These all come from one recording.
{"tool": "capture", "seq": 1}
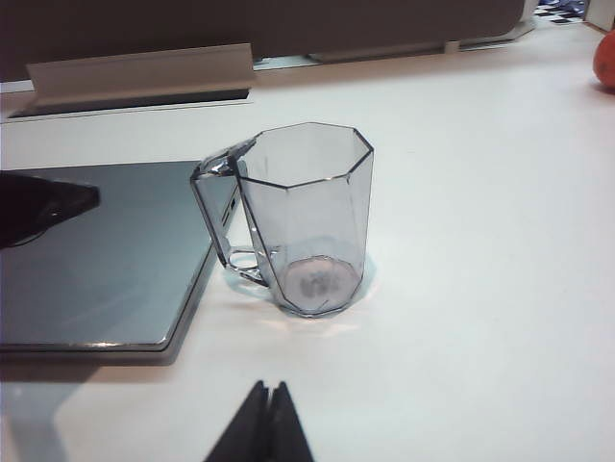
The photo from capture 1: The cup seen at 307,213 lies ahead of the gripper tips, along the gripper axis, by 14 cm.
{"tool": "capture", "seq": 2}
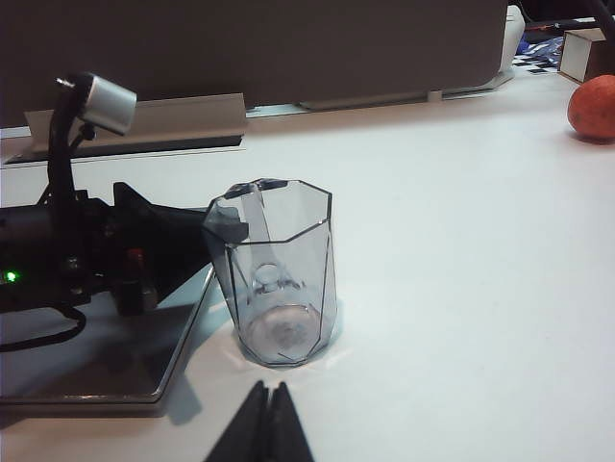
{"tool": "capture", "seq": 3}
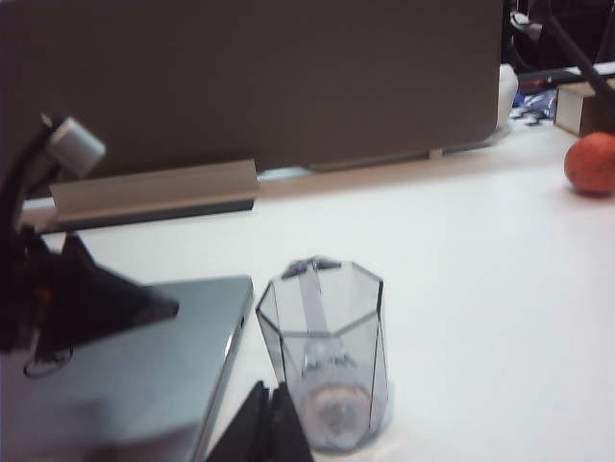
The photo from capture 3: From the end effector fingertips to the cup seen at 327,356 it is 18 cm.
